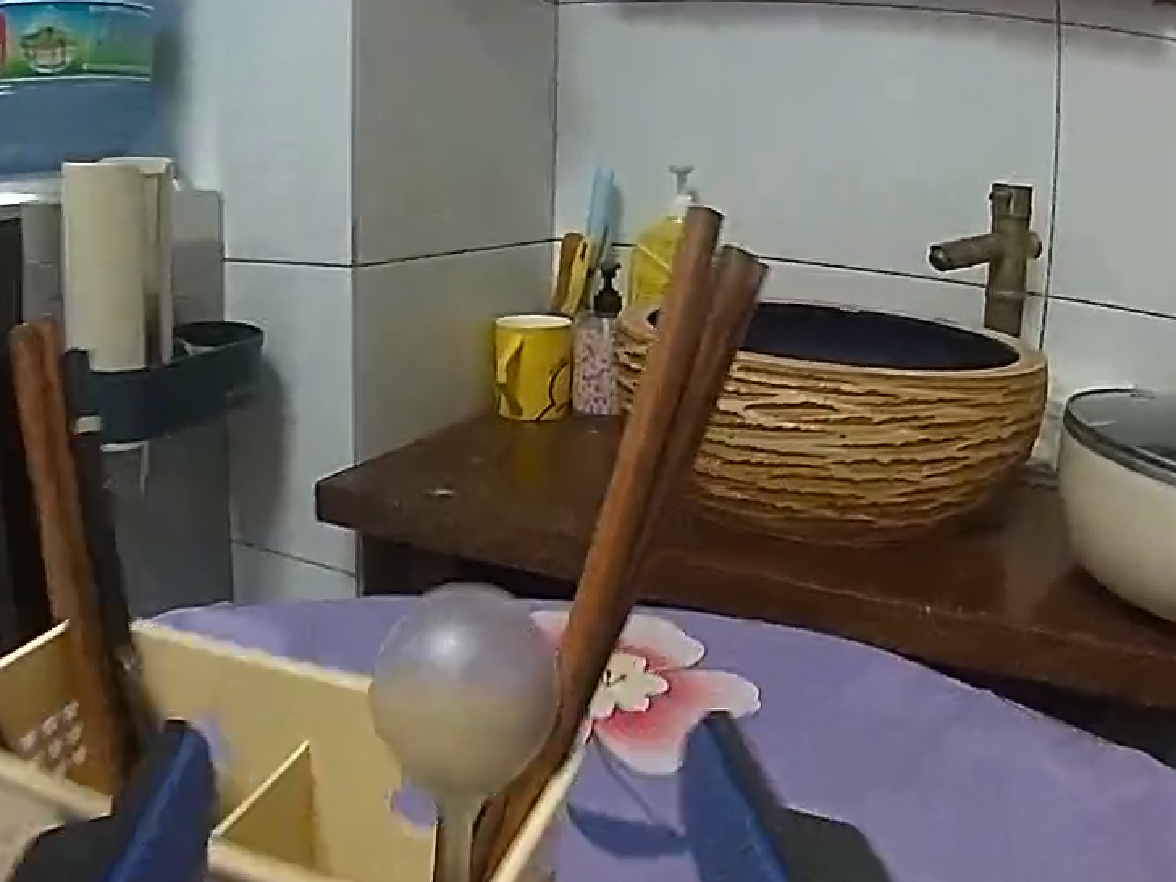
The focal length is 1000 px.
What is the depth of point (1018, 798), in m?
0.396
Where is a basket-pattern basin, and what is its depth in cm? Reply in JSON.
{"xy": [837, 427], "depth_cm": 65.8}
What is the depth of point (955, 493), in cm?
68.3
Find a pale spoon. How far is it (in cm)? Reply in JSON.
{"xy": [464, 679], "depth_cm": 18.7}
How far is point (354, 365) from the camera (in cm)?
90.5
